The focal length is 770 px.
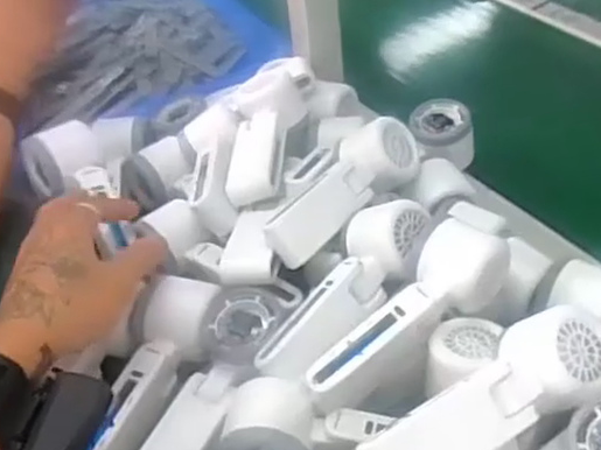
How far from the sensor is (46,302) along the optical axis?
466mm

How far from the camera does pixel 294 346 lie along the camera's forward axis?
0.512 metres

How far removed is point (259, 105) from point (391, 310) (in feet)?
0.875

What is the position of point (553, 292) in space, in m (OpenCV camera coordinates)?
(0.174, 0.046, 0.522)

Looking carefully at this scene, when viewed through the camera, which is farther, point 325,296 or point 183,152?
point 183,152

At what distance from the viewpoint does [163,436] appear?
1.679 ft

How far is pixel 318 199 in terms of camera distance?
0.573 metres

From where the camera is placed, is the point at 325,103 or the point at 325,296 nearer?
the point at 325,296

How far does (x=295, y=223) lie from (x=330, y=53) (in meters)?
0.295

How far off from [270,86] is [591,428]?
415mm

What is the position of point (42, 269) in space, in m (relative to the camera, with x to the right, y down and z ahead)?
(-0.158, 0.027, 0.483)

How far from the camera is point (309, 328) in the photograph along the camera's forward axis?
0.516 m

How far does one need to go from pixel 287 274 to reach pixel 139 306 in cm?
10.9

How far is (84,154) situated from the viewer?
0.667 m

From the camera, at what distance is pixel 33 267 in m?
0.487

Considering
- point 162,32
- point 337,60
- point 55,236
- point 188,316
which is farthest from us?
point 162,32

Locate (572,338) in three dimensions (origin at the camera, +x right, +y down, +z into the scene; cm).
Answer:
(15.7, 6.6, 43.9)

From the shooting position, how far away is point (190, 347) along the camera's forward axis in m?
0.562

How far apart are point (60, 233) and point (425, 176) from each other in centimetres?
28.8

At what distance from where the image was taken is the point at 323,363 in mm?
485

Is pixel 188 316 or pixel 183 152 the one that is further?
pixel 183 152

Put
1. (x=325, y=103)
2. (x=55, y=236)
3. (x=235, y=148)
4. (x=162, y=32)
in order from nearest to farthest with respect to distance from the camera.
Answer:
(x=55, y=236)
(x=235, y=148)
(x=325, y=103)
(x=162, y=32)

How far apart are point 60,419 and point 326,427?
0.156m
